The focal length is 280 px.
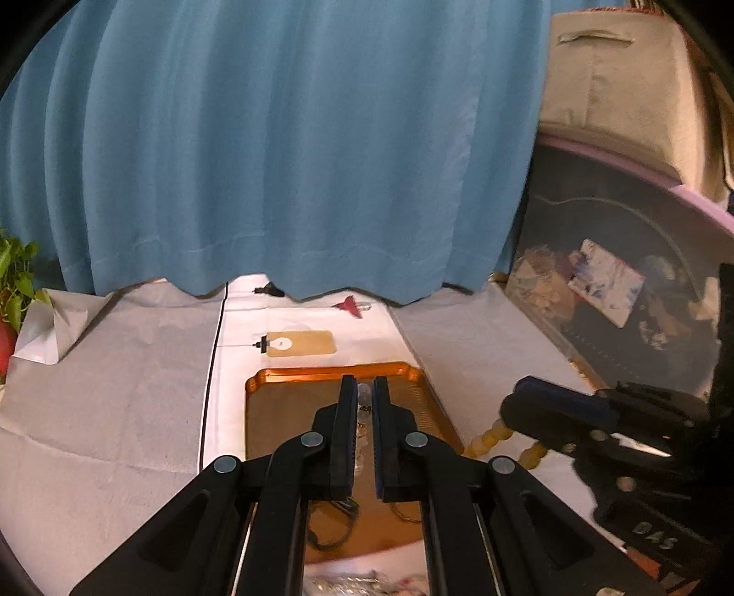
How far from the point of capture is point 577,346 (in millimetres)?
476

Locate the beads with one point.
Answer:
(488, 435)

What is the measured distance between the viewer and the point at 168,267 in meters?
0.453

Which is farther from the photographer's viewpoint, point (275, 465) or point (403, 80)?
point (403, 80)

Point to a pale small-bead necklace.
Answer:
[362, 414]

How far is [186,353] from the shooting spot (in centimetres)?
37.6

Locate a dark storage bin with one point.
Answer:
(620, 292)

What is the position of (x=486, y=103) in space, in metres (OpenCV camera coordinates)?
(0.233, -0.398, 0.394)

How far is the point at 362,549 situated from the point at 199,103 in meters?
0.606

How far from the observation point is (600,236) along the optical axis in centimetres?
38.4

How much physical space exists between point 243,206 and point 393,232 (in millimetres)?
274

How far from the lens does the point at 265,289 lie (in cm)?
55.9

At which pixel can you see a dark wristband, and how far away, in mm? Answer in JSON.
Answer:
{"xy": [330, 531], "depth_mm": 217}

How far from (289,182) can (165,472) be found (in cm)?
44.0

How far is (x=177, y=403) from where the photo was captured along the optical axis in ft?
0.992

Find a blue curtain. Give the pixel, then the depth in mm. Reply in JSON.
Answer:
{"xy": [275, 161], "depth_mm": 401}

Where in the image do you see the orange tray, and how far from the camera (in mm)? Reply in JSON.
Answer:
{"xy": [403, 373], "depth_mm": 416}

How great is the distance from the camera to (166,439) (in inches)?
10.04

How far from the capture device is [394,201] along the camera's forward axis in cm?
44.8

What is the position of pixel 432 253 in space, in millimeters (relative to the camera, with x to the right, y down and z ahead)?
(124, -106, 503)

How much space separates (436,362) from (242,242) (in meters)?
0.414

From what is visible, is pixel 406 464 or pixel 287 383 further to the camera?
pixel 287 383

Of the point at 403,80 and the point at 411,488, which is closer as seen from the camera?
the point at 411,488
